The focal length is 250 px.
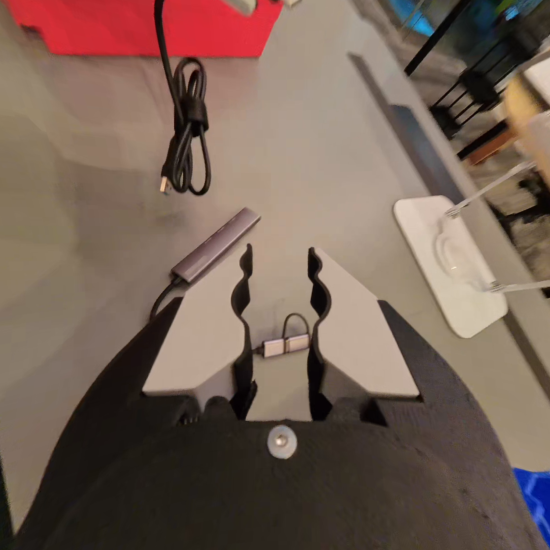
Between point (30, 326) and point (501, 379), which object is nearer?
point (30, 326)

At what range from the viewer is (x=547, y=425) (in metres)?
0.35

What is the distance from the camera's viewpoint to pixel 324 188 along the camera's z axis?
1.101 ft

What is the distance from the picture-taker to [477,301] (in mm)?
376

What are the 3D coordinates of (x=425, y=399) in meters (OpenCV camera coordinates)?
(0.038, 0.031, 0.061)

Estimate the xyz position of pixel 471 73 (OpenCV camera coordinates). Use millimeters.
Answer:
(1429, -1463, 1731)

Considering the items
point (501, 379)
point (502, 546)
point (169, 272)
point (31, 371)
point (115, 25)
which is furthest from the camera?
point (501, 379)

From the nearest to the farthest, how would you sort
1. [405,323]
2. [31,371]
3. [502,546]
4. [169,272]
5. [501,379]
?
[502,546]
[405,323]
[31,371]
[169,272]
[501,379]

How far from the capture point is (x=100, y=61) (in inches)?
10.42

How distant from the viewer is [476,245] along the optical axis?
44.1 centimetres

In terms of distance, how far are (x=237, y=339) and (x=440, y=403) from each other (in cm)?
5.7

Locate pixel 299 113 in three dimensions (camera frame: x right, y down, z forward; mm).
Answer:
(37, -245, 370)

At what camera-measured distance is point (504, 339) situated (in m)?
0.38

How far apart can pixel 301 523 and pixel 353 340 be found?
0.05m

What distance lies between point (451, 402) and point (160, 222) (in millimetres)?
244

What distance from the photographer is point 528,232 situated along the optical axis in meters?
2.21

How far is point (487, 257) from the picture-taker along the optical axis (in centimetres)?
44.2

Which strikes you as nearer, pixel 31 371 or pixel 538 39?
pixel 31 371

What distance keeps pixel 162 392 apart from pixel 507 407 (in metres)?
0.46

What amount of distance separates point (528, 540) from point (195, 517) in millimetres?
56

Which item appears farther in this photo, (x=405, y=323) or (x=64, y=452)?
(x=405, y=323)

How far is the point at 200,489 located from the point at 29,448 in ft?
0.62

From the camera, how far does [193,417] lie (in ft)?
0.21
